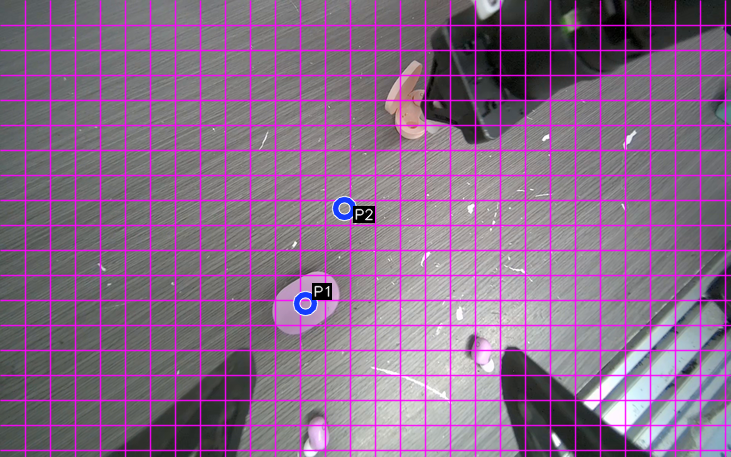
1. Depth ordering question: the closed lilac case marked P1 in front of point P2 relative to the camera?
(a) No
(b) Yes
b
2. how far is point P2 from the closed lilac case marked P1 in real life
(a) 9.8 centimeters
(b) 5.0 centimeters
a
